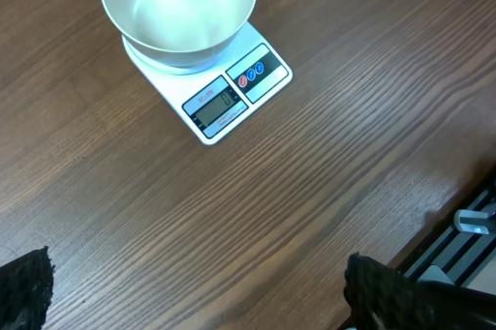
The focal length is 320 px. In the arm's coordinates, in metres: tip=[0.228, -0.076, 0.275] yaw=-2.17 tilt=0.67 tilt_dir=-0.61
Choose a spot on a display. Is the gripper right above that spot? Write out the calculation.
Display: at (220, 104)
Going straight down, the gripper lands at: (201, 235)
Offset right in the picture ≈ 0.022 m
Offset up in the picture ≈ 0.161 m
Picture right, in the arm's axes = (cos(yaw), sin(yaw)) = (cos(-2.17), sin(-2.17)) = (-0.564, -0.826)
Picture up, in the arm's axes = (-sin(yaw), cos(yaw)) = (0.826, -0.564)
Move = offset right * picture right + offset up * picture up = 0.022 * (-0.564, -0.826) + 0.161 * (0.826, -0.564) = (0.121, -0.109) m
Target = tip + move = (0.228, -0.076) + (0.121, -0.109) = (0.349, -0.185) m
Distance to move = sqrt(0.121^2 + (-0.109)^2) = 0.163 m
Lined up (within 0.02 m)? 0.163 >= 0.02, so no
